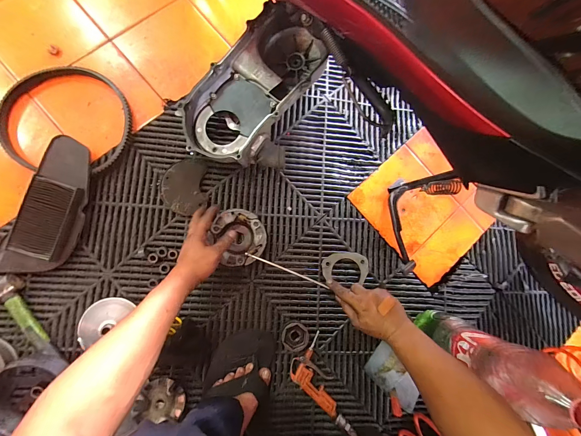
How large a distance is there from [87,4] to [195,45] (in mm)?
249

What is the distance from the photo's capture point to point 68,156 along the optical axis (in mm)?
513

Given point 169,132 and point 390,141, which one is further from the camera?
point 390,141

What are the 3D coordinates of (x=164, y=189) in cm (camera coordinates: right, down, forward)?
(-26.0, -5.9, 55.4)

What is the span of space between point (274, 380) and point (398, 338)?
27.8 centimetres

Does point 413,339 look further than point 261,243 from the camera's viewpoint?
No

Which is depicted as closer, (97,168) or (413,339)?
(413,339)

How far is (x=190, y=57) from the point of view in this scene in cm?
62.0

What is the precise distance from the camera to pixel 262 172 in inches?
23.60

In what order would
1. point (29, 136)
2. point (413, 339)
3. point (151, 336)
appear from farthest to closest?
point (29, 136)
point (413, 339)
point (151, 336)

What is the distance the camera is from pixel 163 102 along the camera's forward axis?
593mm

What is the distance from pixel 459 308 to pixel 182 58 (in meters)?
0.843

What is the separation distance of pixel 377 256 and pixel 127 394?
1.645 ft

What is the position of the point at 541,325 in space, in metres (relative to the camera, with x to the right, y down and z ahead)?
(0.582, 0.250, 0.624)

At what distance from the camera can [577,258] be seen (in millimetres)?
245

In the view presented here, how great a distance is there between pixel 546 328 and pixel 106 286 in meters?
0.972

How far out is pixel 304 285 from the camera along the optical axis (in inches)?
22.93

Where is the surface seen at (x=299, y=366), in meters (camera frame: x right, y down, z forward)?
(0.018, 0.298, 0.540)

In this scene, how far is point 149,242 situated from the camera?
1.801 ft

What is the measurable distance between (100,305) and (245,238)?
29.6cm

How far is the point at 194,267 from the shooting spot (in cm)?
42.7

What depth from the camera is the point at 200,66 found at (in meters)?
0.624

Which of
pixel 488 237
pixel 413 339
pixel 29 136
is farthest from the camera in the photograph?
pixel 488 237
